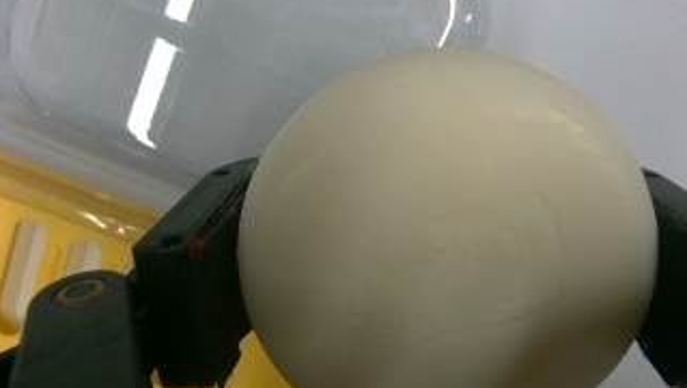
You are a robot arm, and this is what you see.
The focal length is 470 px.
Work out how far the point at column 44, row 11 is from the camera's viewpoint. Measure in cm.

14.3 cm

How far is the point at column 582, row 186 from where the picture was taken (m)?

0.064 m

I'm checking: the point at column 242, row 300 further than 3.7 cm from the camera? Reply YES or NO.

YES

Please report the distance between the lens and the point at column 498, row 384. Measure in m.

0.071 m

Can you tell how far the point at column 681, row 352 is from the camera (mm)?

67 mm

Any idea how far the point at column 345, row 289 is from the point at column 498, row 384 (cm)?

2.8 cm

